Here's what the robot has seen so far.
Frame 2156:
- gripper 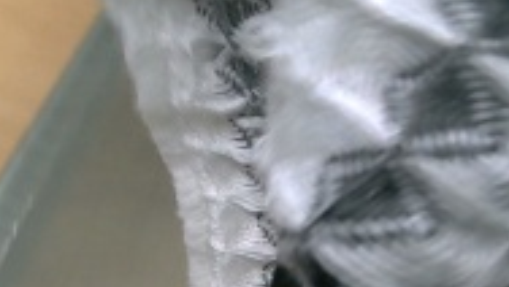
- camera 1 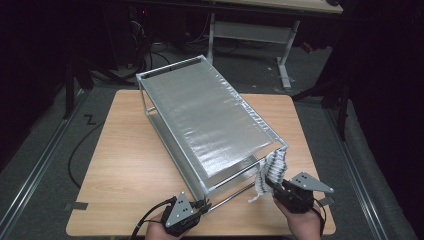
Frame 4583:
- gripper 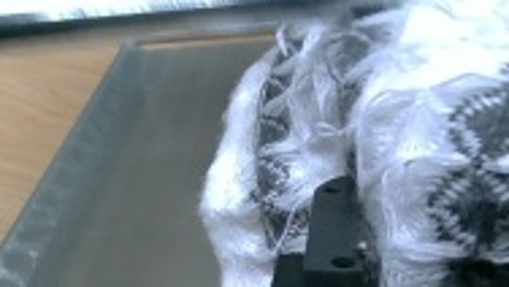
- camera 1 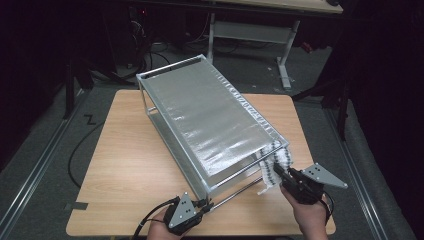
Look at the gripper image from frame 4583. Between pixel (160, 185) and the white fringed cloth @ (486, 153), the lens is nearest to the white fringed cloth @ (486, 153).
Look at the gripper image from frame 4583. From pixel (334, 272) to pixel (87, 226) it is 32.5 cm.
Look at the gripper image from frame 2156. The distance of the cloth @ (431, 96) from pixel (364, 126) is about 0.8 cm.
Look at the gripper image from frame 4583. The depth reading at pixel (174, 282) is 32.4 cm.
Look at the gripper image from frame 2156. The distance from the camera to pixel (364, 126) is 6.5 cm.
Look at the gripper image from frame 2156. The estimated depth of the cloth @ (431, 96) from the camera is 6.2 cm.
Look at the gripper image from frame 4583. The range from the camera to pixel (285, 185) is 10.2 cm.
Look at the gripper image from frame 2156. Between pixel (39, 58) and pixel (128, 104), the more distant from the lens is pixel (39, 58).
